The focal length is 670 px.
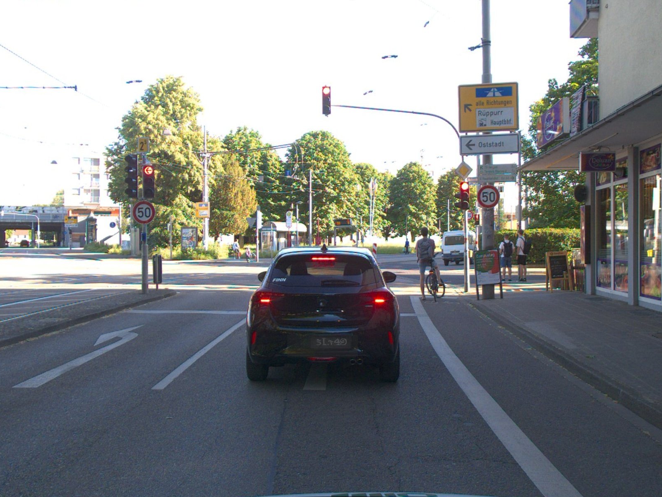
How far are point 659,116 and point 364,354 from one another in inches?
266

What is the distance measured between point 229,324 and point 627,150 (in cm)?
913

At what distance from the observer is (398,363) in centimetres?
814

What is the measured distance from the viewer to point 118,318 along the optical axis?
13.1m

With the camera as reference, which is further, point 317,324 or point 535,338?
point 535,338

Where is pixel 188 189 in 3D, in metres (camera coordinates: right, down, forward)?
(-12.50, -5.00, 59.11)

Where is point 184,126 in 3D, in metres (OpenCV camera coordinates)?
(-12.76, -10.17, 58.55)

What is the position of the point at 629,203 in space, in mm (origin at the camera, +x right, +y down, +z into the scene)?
(6234, -899, 13788)

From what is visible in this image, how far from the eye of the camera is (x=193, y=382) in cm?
727

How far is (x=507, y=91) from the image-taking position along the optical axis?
17.3m

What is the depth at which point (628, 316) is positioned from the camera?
38.1ft

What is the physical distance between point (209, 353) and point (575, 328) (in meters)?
5.70

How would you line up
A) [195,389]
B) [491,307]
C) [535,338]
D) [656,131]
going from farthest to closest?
[491,307], [656,131], [535,338], [195,389]

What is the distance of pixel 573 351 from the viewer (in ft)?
28.4

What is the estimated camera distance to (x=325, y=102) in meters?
20.6

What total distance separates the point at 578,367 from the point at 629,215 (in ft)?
22.7

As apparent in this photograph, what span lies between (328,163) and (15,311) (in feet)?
205

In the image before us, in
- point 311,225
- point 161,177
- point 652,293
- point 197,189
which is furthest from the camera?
point 311,225

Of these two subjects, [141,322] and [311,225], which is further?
[311,225]

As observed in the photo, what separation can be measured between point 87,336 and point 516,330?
7.04 meters

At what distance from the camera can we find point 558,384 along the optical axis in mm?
7252

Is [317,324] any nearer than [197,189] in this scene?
Yes

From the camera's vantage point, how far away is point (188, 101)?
59741 mm
